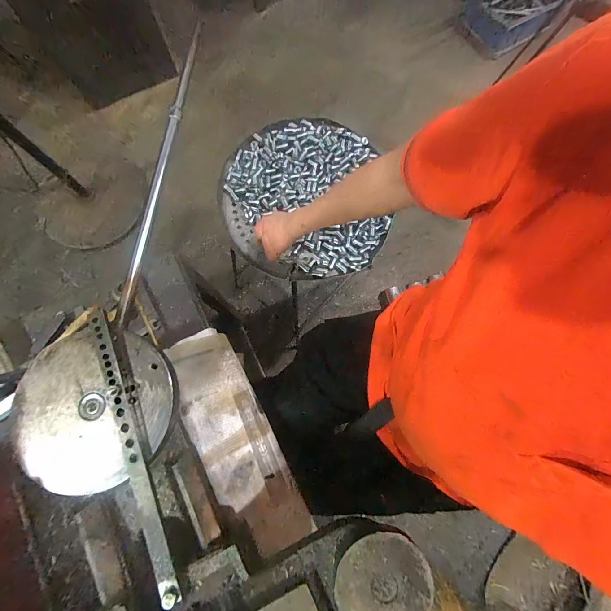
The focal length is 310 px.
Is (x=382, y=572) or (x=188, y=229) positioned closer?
(x=382, y=572)

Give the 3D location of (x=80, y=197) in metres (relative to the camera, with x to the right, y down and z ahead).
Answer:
(-0.900, -0.432, 1.253)

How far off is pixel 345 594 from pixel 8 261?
1.576m

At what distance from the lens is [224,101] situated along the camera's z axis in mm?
1643

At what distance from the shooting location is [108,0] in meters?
1.259

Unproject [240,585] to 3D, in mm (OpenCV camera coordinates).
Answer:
(-71, 306, 343)

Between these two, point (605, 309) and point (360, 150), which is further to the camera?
point (360, 150)

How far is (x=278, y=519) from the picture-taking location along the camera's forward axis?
0.480 metres

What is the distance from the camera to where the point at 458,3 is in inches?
58.71

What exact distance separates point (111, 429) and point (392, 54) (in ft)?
6.976

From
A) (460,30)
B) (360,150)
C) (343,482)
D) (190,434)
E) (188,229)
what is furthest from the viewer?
(460,30)

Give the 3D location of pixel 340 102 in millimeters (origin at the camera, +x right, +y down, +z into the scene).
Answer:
(193, -1116, 1722)

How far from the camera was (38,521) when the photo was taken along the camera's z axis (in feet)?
1.559

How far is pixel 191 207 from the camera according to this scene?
4.569 feet

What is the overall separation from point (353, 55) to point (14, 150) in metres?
1.610

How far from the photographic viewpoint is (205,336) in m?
0.533

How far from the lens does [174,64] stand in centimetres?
153.5

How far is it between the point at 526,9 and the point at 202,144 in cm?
181.9

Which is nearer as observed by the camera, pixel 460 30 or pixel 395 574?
pixel 395 574

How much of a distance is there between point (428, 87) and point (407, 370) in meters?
1.911

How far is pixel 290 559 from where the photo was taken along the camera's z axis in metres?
0.351

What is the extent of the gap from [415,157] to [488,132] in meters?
0.095

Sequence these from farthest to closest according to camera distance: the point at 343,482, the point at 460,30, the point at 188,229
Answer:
the point at 460,30
the point at 188,229
the point at 343,482
